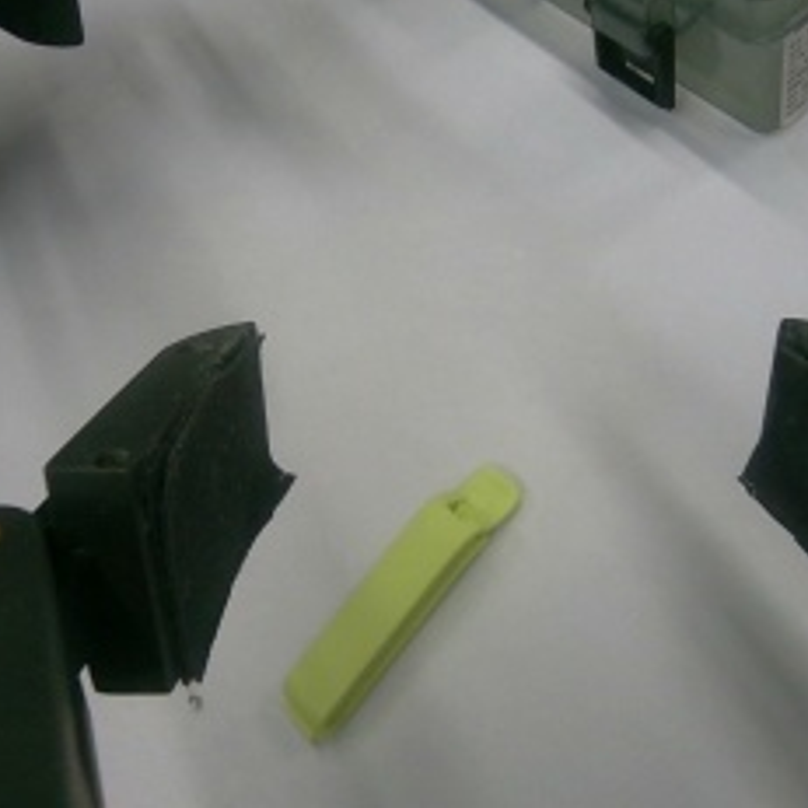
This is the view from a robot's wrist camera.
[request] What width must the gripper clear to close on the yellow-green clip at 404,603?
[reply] The width across the yellow-green clip at 404,603 works out to 1.5 centimeters.
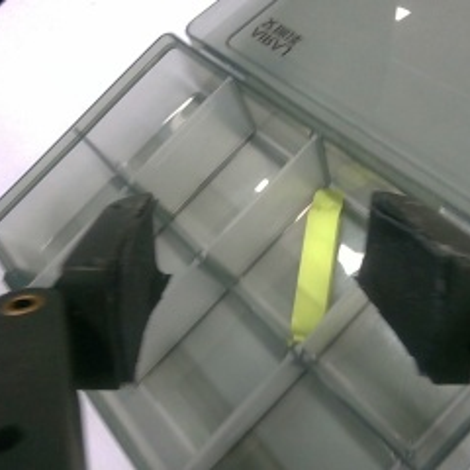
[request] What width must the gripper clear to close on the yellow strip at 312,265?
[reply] The width across the yellow strip at 312,265 works out to 1.4 centimeters.
